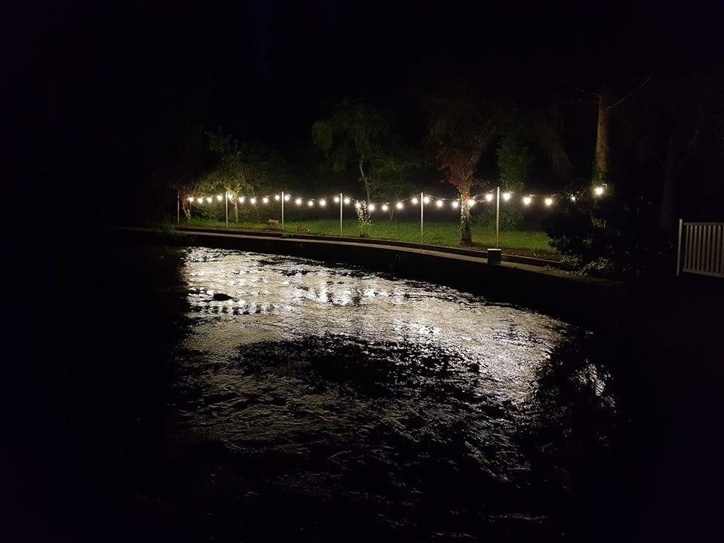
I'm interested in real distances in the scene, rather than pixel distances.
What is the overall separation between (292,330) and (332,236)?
1545 cm

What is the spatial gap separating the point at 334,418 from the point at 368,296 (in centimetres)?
645

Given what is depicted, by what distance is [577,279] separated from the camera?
39.4 feet

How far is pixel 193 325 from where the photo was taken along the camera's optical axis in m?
8.60

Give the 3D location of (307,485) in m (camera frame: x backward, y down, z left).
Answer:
(-3.83, 1.36, 0.35)

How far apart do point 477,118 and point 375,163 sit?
8771 millimetres

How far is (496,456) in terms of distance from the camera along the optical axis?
168 inches

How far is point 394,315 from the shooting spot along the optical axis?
9492 millimetres

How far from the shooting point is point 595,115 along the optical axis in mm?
23969

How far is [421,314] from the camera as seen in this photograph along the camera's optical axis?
9547mm

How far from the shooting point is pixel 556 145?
2356 cm

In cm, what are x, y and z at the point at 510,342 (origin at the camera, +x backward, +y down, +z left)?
(-773, 91, -190)

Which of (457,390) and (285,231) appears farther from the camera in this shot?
(285,231)

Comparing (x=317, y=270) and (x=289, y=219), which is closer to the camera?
(x=317, y=270)

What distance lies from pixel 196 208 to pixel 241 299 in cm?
2558

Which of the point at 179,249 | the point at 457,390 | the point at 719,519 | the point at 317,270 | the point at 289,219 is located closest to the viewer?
the point at 719,519

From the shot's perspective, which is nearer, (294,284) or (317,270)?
(294,284)

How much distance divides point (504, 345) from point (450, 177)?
516 inches

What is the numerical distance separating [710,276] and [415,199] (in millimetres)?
10559

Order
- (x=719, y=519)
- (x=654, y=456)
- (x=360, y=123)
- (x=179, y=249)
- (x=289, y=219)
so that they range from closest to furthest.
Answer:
(x=719, y=519), (x=654, y=456), (x=179, y=249), (x=360, y=123), (x=289, y=219)

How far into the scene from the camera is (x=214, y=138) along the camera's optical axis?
32.2m

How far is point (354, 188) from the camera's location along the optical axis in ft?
115

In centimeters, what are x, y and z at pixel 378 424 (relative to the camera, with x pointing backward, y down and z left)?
(-487, 123, -13)
